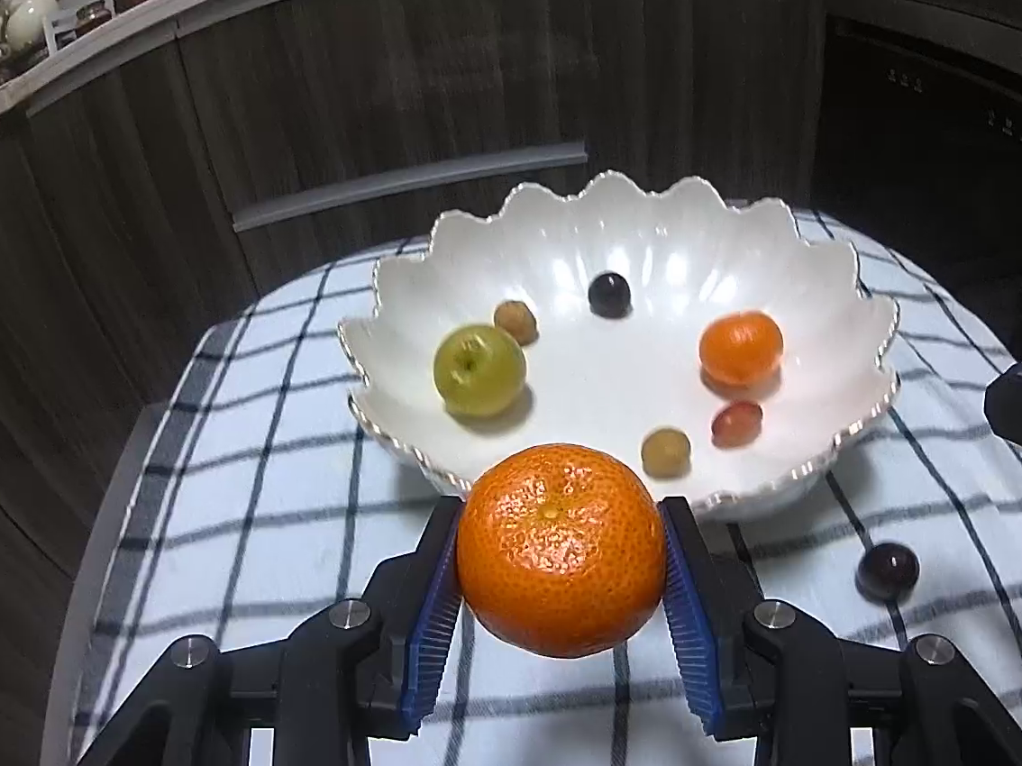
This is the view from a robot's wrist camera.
1. Which vertical line of a 3x3 composition grid lies farther from the white scalloped bowl @ (694, 259): left or right?
left
2. Which of the mandarin @ (559, 527) or the green apple would a ball rolled straight from the camera at constant speed take longer to hit, if aimed at each in turn?
the green apple
3. If a photographer sorted just the mandarin @ (559, 527) and the green apple into near and far layers, would the green apple go in the background or the foreground?
the background
